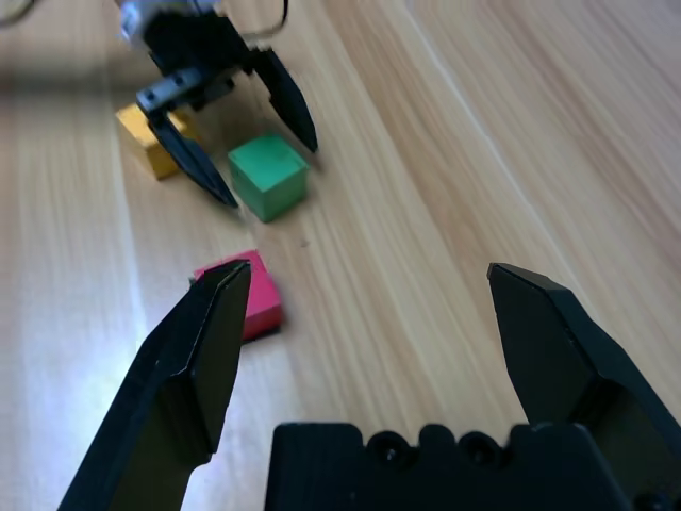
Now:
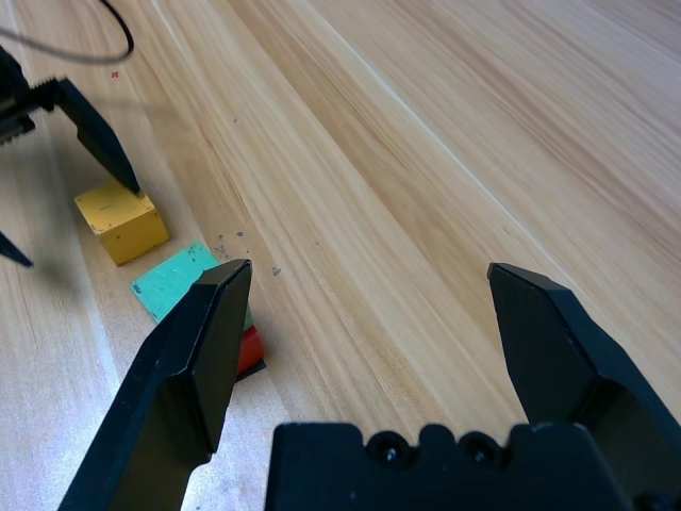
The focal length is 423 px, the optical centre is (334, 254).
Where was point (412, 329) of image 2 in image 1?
[425, 322]
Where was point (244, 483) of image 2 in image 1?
[244, 434]
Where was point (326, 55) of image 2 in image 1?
[388, 31]
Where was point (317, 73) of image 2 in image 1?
[377, 49]
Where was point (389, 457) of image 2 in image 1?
on the gripper
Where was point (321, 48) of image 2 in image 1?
[385, 23]
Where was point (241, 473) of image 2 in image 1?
[243, 424]
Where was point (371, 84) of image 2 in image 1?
[429, 69]
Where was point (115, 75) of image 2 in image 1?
hidden
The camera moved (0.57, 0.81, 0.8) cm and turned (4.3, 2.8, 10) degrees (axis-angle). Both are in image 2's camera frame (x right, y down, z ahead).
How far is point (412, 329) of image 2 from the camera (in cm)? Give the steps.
Match in image 1: (425, 322)
Lens distortion: small
With the camera's turn undone = (425, 322) rotated by (-4.3, -2.8, -10) degrees = (418, 339)
Disparity in y = 339 - 329 = 10 px
Pixels from centre = 339 - 254 = 85 px
Depth = (focal length * move down - pixels from centre * move ahead) / disparity = (423 * 0.81 - 85 * 0.8) / 10 = (342.63 - 68) / 10 = 274.63 / 10 = 27.5 cm
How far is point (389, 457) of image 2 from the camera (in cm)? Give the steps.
Match in image 1: it moves with the camera, so can't triangulate
Estimated depth ~ 6.1 cm
